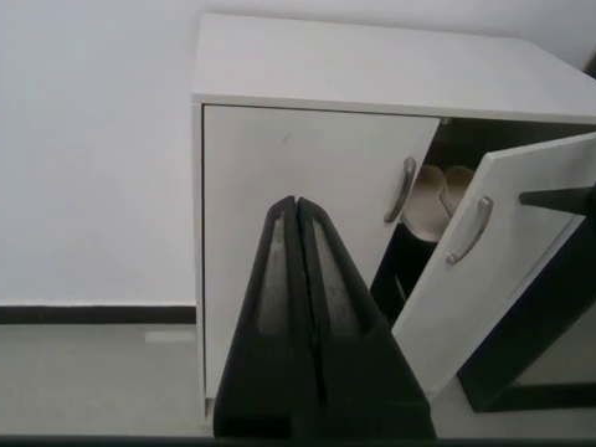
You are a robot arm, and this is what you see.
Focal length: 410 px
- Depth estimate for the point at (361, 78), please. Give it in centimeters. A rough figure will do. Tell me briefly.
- The point at (361, 78) sits 39 cm from the camera.
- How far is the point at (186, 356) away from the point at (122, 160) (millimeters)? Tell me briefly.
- Taking depth into account, the point at (186, 356) and the point at (122, 160) are 457 mm apart.
